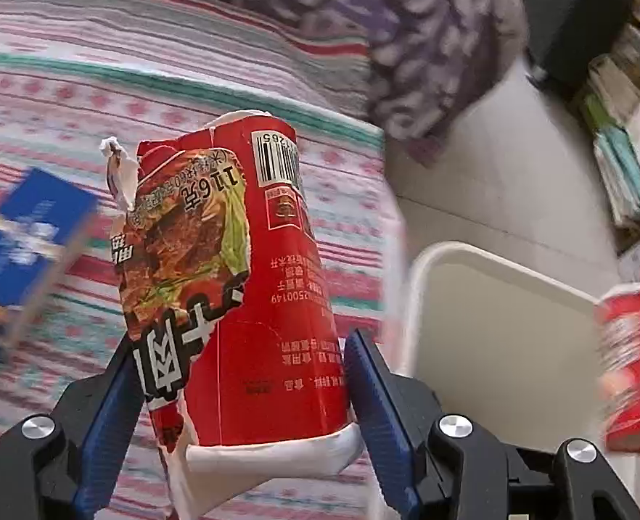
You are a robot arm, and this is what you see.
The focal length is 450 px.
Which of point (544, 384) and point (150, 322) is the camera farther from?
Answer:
point (544, 384)
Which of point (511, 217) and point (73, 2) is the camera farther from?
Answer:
point (511, 217)
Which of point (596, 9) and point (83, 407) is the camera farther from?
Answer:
point (596, 9)
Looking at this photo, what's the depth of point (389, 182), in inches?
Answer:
approx. 27.8 inches
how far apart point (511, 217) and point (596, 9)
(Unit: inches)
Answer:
approx. 25.0 inches
